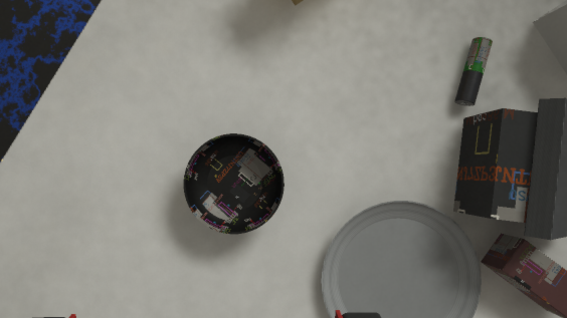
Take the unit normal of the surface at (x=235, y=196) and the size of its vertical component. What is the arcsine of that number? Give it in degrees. 90 degrees
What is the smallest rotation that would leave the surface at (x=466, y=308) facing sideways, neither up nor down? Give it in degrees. 61 degrees
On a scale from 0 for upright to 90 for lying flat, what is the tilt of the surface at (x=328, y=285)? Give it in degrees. 62 degrees
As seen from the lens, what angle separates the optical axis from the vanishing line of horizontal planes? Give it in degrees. 85 degrees
